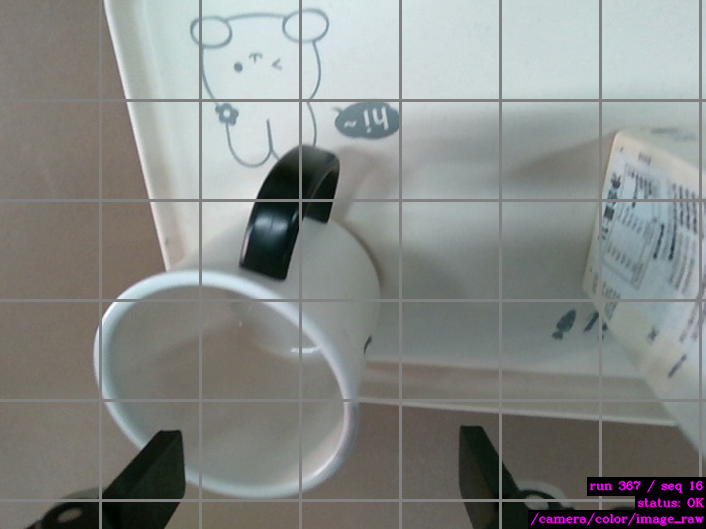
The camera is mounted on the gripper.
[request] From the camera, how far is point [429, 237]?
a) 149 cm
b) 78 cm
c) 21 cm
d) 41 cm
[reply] c
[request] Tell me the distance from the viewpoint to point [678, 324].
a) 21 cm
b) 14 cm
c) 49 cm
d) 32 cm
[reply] b
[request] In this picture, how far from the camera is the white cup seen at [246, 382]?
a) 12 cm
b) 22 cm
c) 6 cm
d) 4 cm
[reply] b
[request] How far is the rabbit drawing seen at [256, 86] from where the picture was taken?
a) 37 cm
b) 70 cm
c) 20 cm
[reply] c
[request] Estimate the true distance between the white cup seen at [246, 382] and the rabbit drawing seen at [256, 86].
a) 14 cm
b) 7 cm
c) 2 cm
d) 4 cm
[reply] a
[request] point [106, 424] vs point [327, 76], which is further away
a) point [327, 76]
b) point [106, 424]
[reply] b
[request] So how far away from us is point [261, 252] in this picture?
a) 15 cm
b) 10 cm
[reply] a
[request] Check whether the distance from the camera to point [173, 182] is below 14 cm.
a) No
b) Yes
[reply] a
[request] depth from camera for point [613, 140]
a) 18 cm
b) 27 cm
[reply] a
